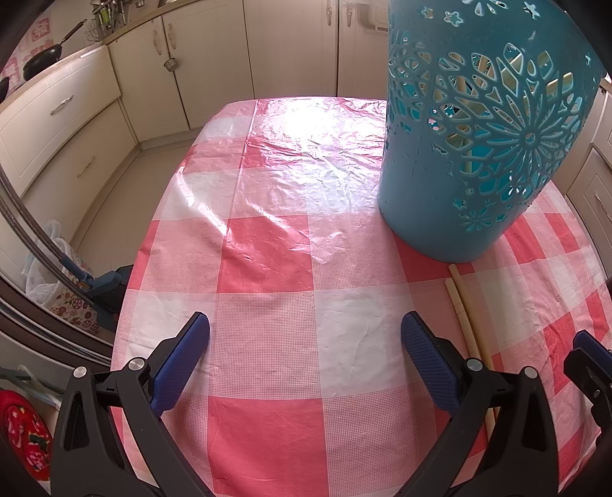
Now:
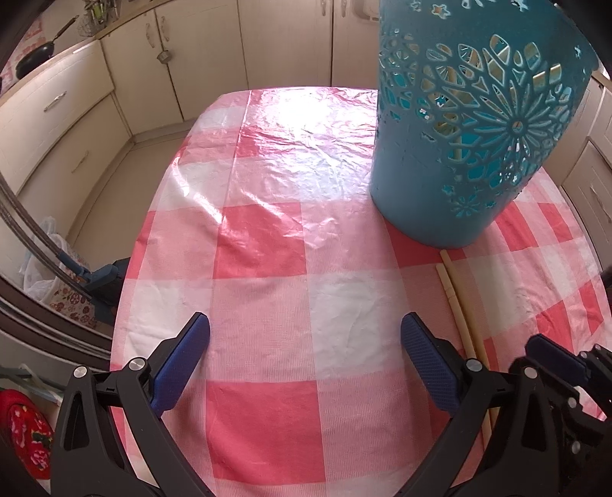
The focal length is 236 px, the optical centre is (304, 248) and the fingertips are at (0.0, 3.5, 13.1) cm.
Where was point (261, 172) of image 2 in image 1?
[267, 183]
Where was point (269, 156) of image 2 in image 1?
[275, 167]
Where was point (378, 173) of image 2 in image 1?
[386, 186]
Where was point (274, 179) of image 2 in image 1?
[280, 191]
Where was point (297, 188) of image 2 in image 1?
[304, 200]
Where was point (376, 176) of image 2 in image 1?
[385, 188]
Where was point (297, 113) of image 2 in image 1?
[304, 124]
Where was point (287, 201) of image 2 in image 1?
[294, 213]
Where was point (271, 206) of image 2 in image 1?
[277, 219]
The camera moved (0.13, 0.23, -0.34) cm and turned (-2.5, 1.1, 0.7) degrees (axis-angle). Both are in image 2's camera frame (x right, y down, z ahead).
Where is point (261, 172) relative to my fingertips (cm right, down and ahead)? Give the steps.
Match in image 1: (267, 183)
Lens distortion: small
With the camera's turn undone = (267, 183) rotated by (2.5, -1.1, -0.7) degrees = (261, 172)
Disparity in x = 261 - 261 = 0 px, too small to triangulate
Estimated depth ≈ 17.5 cm
Right of the camera ≈ -3.4 cm
Down from the camera ≈ -5.9 cm
Offset = (right, down, depth) - fingertips = (-3.4, -5.9, 17.5) - (0.0, 3.5, 13.1) = (-3.4, -9.4, 4.4) cm
Is that point where the fingertips would close? no
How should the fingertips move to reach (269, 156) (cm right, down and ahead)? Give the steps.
Match in image 1: (275, 167)
Lens distortion: small
With the camera's turn undone = (275, 167) rotated by (2.5, -1.1, -0.7) degrees = (269, 155)
Disparity in y = 155 - 156 = -1 px, too small to triangulate
Estimated depth ≈ 18.6 cm
Right of the camera ≈ -3.0 cm
Down from the camera ≈ -7.7 cm
Offset = (right, down, depth) - fingertips = (-3.0, -7.7, 18.6) - (0.0, 3.5, 13.1) = (-3.0, -11.2, 5.5) cm
Is that point where the fingertips would close? no
